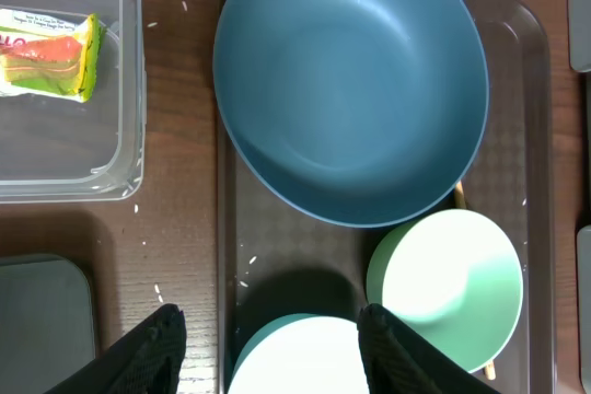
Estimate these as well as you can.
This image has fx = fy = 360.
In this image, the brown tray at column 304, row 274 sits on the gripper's right.
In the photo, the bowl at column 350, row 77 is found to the right of the gripper.
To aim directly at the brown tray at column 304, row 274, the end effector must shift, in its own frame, down.
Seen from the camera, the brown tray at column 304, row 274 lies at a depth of 27.5 cm.
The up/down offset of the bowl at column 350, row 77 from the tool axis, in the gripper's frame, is 3.3 cm up.
